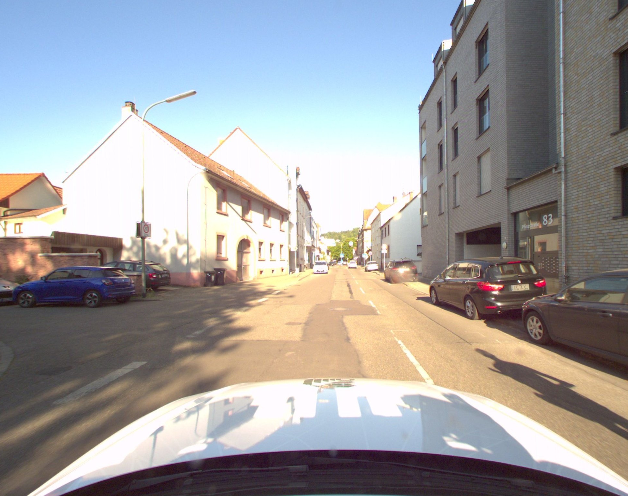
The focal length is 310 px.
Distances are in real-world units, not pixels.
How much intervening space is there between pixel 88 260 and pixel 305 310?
10846 millimetres

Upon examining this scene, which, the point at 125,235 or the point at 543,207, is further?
the point at 125,235

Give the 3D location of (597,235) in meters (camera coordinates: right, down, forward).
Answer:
(7.63, -0.33, 8.22)

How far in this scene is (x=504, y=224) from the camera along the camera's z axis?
1294 cm

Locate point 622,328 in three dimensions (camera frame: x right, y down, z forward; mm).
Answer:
(4137, 1069, 4037)

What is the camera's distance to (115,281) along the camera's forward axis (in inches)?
465

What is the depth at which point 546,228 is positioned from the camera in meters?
10.6

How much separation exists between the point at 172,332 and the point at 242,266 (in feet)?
57.0

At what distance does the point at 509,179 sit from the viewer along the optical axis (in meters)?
12.8

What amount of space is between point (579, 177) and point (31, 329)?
15.0 metres

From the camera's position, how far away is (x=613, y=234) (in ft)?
25.3

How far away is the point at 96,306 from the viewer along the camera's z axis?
1147cm

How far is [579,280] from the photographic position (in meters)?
4.88

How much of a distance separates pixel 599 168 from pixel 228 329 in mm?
10420

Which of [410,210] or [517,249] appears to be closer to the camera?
[517,249]

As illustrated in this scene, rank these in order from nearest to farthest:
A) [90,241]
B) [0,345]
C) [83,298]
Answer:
[0,345] → [83,298] → [90,241]

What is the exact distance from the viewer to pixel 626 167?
7.68 meters

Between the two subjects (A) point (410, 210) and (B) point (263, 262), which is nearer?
(B) point (263, 262)

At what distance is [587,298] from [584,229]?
5238mm

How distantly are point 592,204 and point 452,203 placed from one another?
1074 centimetres

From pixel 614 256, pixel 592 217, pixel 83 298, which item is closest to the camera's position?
pixel 614 256

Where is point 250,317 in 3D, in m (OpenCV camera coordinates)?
(-1.76, 1.92, 8.73)

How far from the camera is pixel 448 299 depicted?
9.76 metres
